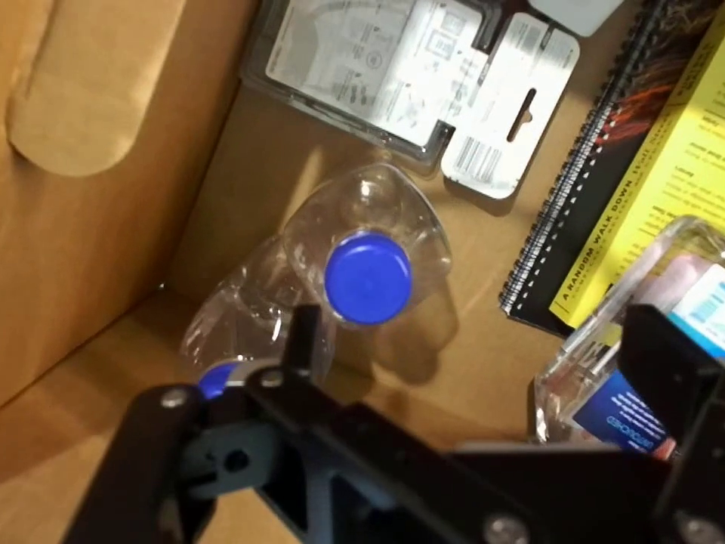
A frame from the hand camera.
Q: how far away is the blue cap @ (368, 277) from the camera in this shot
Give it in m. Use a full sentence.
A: The depth at the blue cap @ (368, 277) is 0.192 m.
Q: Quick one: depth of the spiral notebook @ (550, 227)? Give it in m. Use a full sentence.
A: In this image, the depth of the spiral notebook @ (550, 227) is roughly 0.353 m.
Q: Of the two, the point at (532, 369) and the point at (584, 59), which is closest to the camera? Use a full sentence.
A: Measured from the camera, the closer of the point at (532, 369) and the point at (584, 59) is the point at (584, 59).
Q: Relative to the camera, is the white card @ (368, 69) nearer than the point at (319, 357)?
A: No.
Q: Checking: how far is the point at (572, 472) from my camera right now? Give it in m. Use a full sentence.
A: The distance between the lens and the point at (572, 472) is 0.091 m.
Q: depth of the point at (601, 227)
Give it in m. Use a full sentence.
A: The point at (601, 227) sits 0.342 m from the camera.
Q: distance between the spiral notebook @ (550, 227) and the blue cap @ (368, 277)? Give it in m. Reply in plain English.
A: Straight-line distance, the spiral notebook @ (550, 227) to the blue cap @ (368, 277): 0.202 m.
